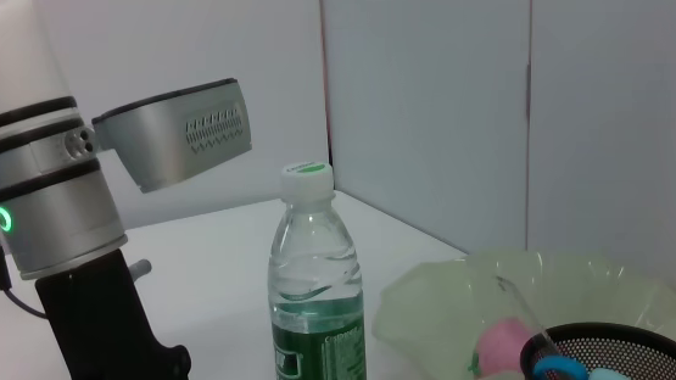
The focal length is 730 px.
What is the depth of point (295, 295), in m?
0.443
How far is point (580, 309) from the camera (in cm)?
57.3
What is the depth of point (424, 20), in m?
0.753
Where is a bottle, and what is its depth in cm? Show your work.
Pixel: (316, 296)
Opposite edges: (271, 307), (362, 300)
Size in pixels = √((362 - 271)² + (307 - 300)²) = 91 px
Physical size ≈ 5.6 cm
Distance = focal length × physical size / size in pixels = 730 × 5.6 / 91 = 44.9 cm
